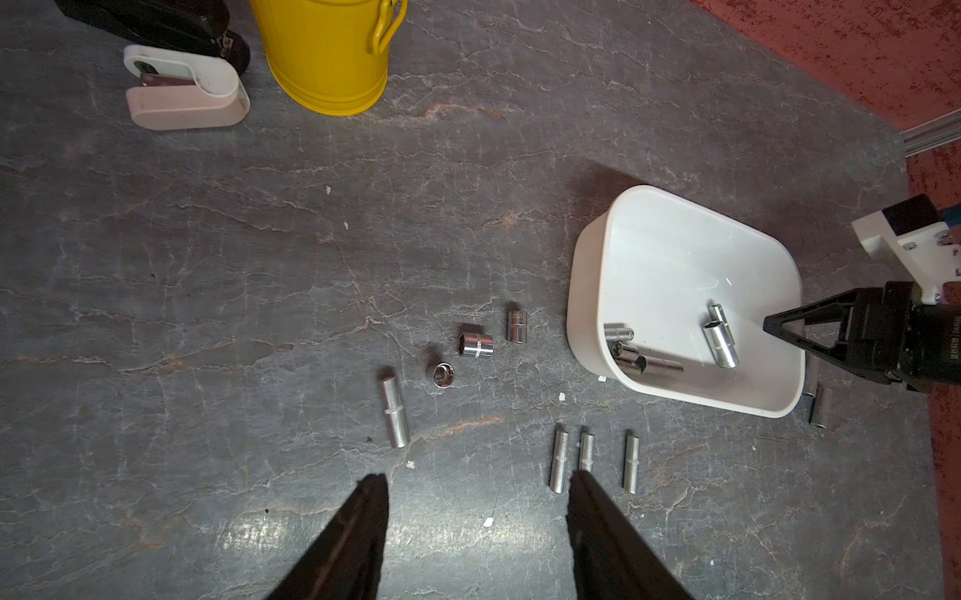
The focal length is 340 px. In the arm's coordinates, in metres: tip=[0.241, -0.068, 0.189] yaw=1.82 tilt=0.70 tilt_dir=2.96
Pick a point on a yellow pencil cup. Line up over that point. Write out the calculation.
Yellow pencil cup: pixel (328, 53)
Where the gripper would land: (402, 405)
Error right in the picture ~ -0.061 m
Error up in the picture ~ 0.216 m
Picture right, in the arm's axes = (cos(yaw), sin(yaw)) = (cos(1.82), sin(1.82)) = (-0.247, 0.969)
Picture up, in the arm's axes = (-sin(yaw), cos(yaw)) = (-0.969, -0.247)
Move = error right * picture right + error up * picture up = -0.061 * (-0.247, 0.969) + 0.216 * (-0.969, -0.247) = (-0.194, -0.112) m
Target = tip + move = (0.241, -0.068) + (-0.194, -0.112) = (0.047, -0.180) m
Length of the move = sqrt((-0.194)**2 + (-0.112)**2) = 0.224 m
Lined up before the move (within 0.02 m)? 0.224 >= 0.02, so no
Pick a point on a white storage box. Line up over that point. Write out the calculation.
White storage box: pixel (676, 261)
Where the gripper would land: (402, 405)
Error right in the picture ~ 0.295 m
Error up in the picture ~ 0.130 m
Picture right, in the arm's axes = (cos(yaw), sin(yaw)) = (cos(1.82), sin(1.82)) = (-0.247, 0.969)
Picture up, in the arm's axes = (-sin(yaw), cos(yaw)) = (-0.969, -0.247)
Move = error right * picture right + error up * picture up = 0.295 * (-0.247, 0.969) + 0.130 * (-0.969, -0.247) = (-0.199, 0.254) m
Target = tip + move = (0.241, -0.068) + (-0.199, 0.254) = (0.042, 0.186) m
Length of the move = sqrt((-0.199)**2 + 0.254**2) = 0.323 m
Lined up before the move (within 0.02 m)? 0.323 >= 0.02, so no
